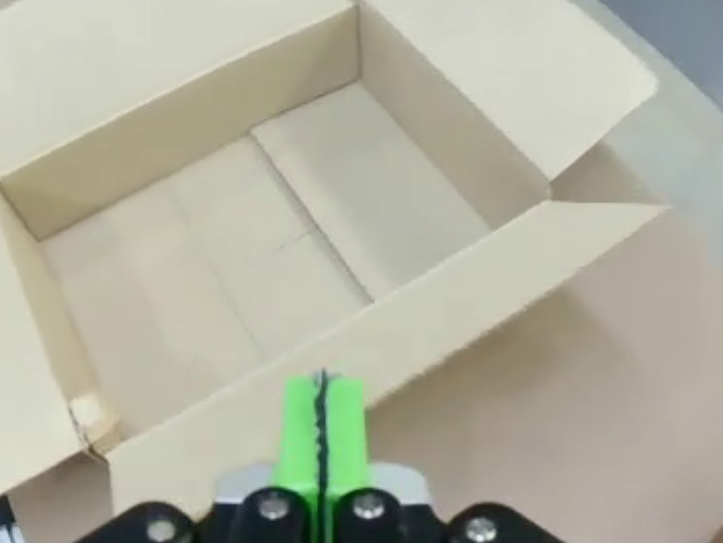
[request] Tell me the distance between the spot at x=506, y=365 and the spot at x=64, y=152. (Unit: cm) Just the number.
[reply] 38.6
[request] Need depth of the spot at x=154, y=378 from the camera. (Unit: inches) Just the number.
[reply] 21.4
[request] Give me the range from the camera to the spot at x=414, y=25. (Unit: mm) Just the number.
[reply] 577
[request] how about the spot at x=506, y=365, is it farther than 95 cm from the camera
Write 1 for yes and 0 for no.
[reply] 0
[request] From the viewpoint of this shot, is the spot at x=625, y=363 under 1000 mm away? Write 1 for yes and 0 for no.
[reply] 1
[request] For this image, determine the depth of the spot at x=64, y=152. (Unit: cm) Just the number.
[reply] 54.4
